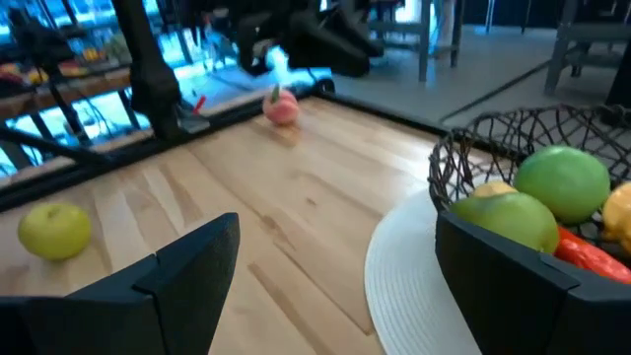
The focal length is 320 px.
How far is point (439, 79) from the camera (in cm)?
354.5
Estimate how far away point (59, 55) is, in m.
1.408
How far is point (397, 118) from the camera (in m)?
0.667
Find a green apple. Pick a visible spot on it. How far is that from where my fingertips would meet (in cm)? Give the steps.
Where the fingertips would meet: at (345, 233), depth ≈ 10.9 cm
Green apple: at (53, 228), depth ≈ 41.2 cm
Forward = object depth - fingertip depth = 41.2 - 10.9 = 30.3 cm
Right of the fingertips ≈ -34.7 cm
Down from the fingertips ≈ 4.6 cm
Distance = √(forward² + right² + down²) = √(30.3² + (-34.7)² + 4.6²) = 46.3 cm
